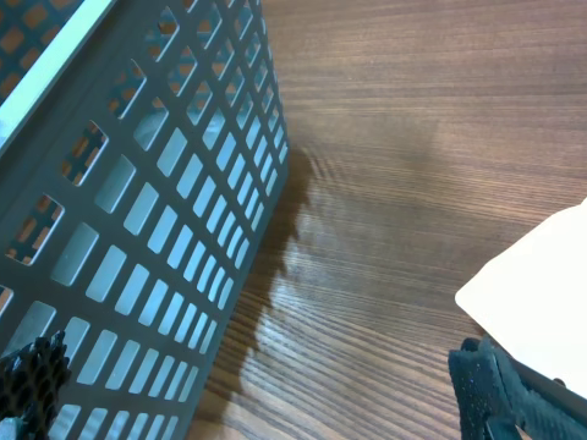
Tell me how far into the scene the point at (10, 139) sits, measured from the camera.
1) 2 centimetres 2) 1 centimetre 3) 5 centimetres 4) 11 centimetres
4) 11 centimetres
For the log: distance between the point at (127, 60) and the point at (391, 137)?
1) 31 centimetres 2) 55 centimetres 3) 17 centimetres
1) 31 centimetres
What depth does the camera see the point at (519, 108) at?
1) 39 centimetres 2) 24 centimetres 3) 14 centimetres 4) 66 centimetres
1) 39 centimetres
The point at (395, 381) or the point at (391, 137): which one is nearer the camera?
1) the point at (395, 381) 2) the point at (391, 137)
1) the point at (395, 381)
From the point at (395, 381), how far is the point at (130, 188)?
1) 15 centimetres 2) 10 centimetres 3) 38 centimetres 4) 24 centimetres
4) 24 centimetres
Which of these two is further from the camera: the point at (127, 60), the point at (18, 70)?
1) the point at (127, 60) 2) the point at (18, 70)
2) the point at (18, 70)
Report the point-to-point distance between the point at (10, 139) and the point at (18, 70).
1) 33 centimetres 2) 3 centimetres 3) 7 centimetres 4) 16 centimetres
1) 33 centimetres
